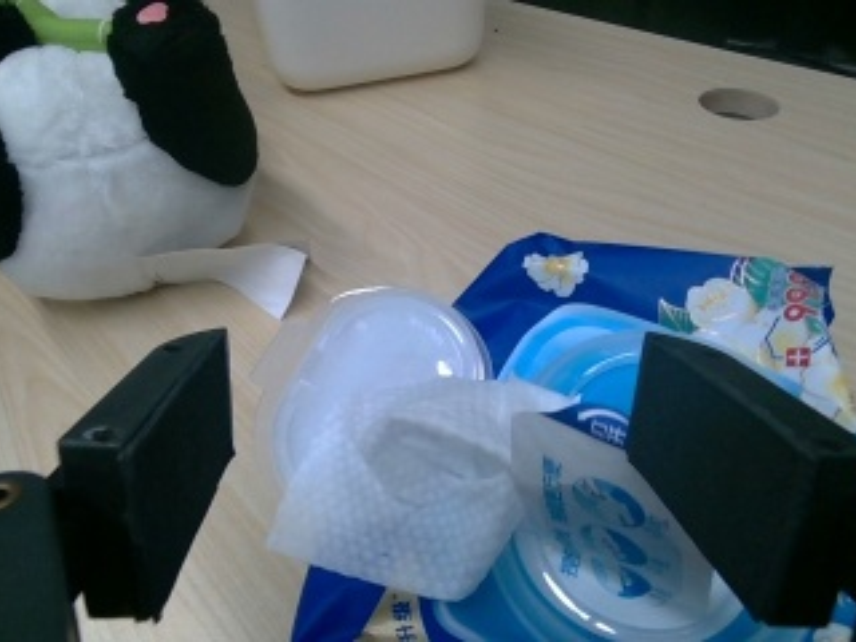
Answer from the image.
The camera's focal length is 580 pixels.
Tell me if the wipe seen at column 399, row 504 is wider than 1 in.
Yes

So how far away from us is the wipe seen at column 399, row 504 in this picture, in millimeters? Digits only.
152

